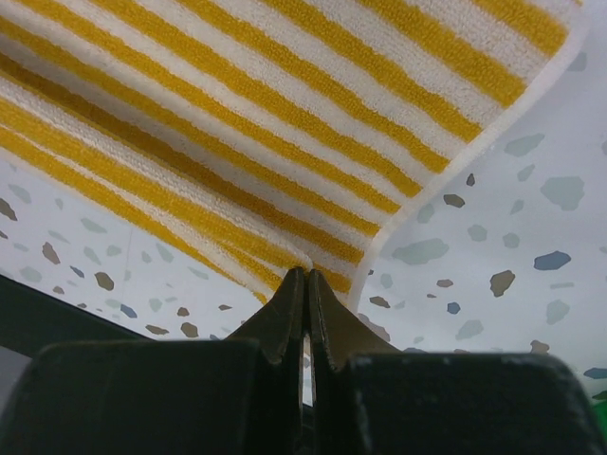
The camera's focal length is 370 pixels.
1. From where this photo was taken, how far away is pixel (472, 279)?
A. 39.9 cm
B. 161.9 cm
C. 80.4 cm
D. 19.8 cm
D
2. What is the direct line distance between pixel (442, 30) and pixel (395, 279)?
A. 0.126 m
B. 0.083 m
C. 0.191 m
A
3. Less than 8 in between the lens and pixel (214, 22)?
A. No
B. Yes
B
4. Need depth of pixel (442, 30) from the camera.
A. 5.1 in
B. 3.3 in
A
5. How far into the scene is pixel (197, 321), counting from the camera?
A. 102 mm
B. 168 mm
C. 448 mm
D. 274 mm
D
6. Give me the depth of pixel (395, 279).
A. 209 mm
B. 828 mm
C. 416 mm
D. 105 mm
A
